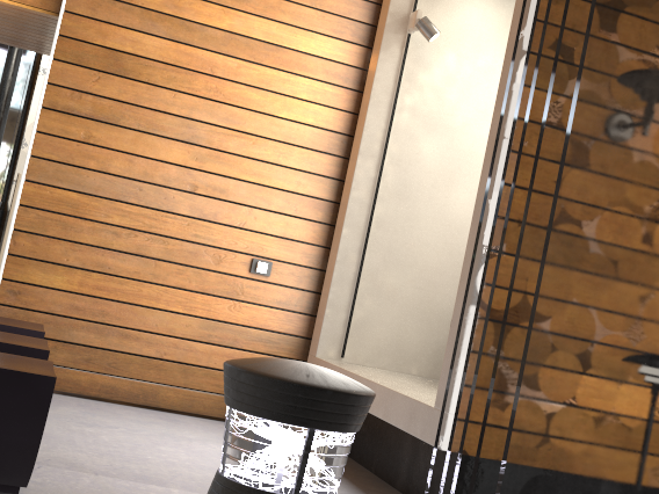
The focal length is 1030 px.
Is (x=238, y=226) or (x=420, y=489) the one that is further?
(x=238, y=226)

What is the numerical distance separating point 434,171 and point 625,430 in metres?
4.60

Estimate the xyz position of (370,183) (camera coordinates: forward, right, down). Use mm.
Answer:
(5851, 235, -361)

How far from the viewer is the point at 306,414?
5.48 feet

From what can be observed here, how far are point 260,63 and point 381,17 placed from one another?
764 mm

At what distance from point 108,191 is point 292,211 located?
1.04 meters

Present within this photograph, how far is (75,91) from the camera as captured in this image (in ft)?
18.3

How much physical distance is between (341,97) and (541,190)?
459 centimetres

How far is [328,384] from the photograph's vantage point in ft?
5.54

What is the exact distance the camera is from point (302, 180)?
5.92 meters

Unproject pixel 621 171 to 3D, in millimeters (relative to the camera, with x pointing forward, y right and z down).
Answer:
(1413, 403, -105)

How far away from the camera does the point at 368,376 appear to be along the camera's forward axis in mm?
5108

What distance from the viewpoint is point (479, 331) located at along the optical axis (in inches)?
60.8

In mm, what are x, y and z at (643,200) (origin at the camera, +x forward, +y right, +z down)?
(1423, 437, -65)

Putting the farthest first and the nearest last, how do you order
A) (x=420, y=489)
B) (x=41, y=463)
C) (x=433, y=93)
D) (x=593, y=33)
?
(x=433, y=93)
(x=420, y=489)
(x=41, y=463)
(x=593, y=33)

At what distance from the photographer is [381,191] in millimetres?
5871

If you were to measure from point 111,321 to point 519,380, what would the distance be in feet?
14.7

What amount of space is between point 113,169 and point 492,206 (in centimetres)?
428

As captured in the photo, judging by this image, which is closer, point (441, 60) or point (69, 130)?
point (69, 130)

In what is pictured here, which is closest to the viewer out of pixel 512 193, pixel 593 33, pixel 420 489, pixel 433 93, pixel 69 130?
pixel 593 33

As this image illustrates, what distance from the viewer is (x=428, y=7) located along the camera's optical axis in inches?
234

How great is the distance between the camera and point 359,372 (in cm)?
522
